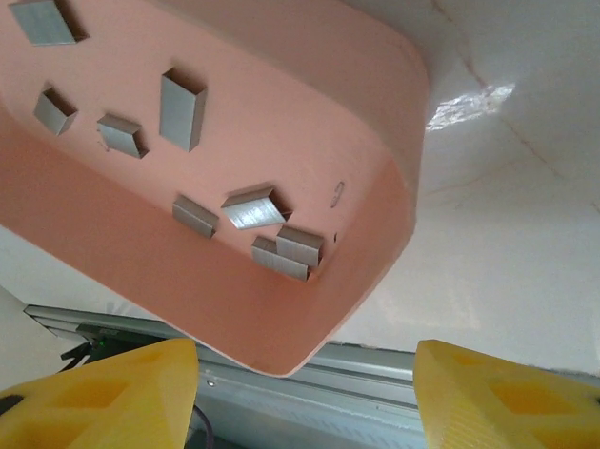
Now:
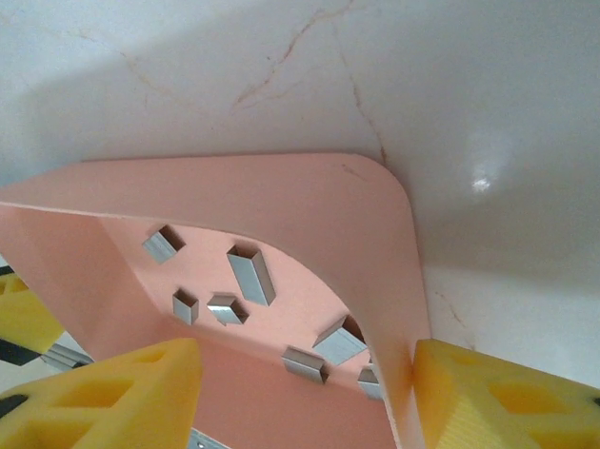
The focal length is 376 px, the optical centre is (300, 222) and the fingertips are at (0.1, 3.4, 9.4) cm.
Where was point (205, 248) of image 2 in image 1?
[123, 54]
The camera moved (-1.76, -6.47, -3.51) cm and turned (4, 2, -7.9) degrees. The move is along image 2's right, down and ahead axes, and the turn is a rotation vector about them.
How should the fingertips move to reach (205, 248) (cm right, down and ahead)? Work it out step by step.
In image 1: (123, 54)
Lens distortion: small
Without the rotation = (123, 54) rotated by (-4, -2, 7.9) degrees = (135, 59)
Disparity in y = 59 − 248 = -189 px
Pixels from centre = 59 − 222 = -163 px
Depth = (focal length × move down − pixels from centre × move ahead) ÷ disparity = (376 × (-6.47) − (-163) × (-3.51)) ÷ (-189) = (-2432.72 − 572.13) ÷ (-189) = -3004.85 ÷ (-189) = 15.9 cm
Right of the camera = (x − centre x) × depth ÷ focal length = (205 − 300) × 15.9 ÷ 376 = -4.0 cm
Down from the camera = (y − centre y) × depth ÷ focal length = (248 − 222) × 15.9 ÷ 376 = 1.1 cm
Offset = (right, down, depth) − fingertips = (-4.0, 1.1, 15.9) − (0.1, 3.4, 9.4) = (-4.1, -2.3, 6.5) cm
Would closing now pinch that exact spot? no
